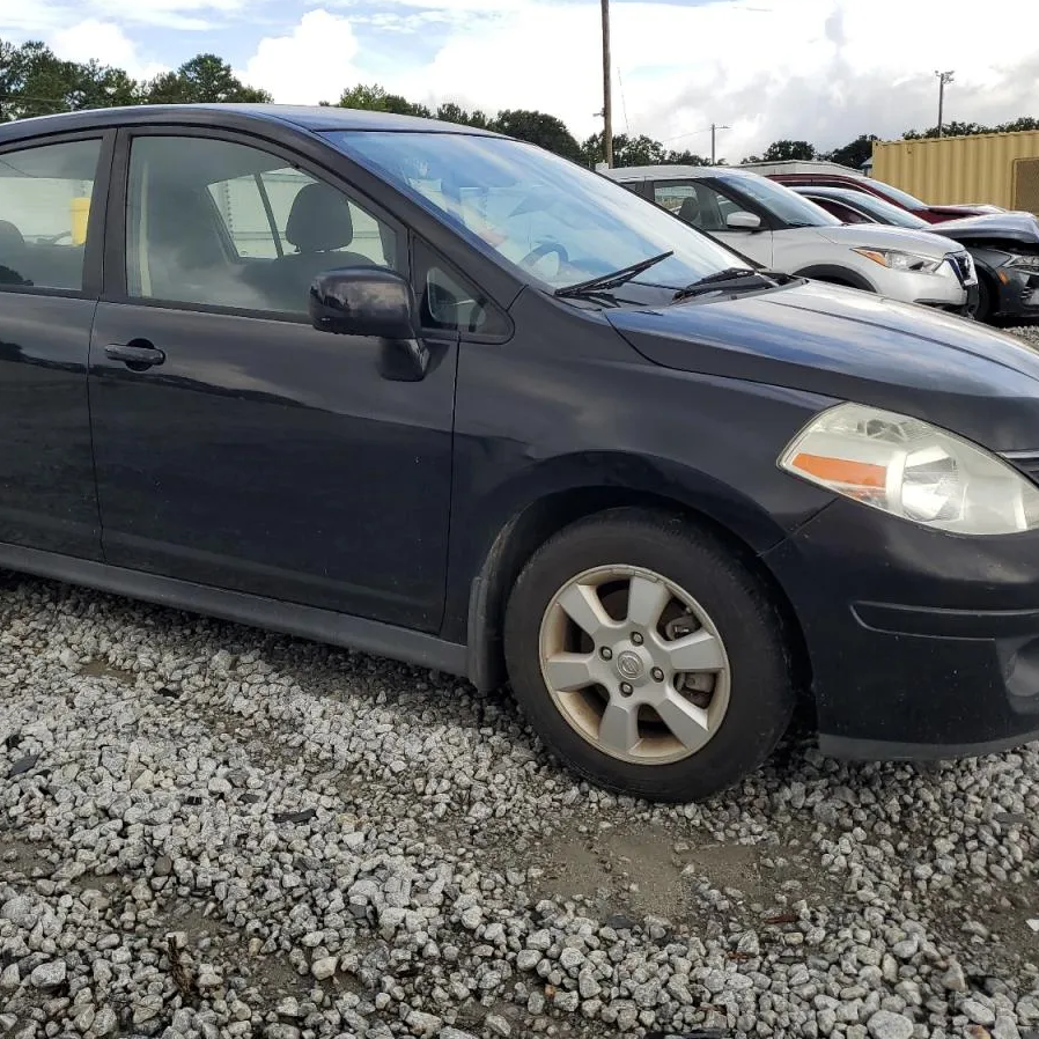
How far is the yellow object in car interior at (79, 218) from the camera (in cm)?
386.9
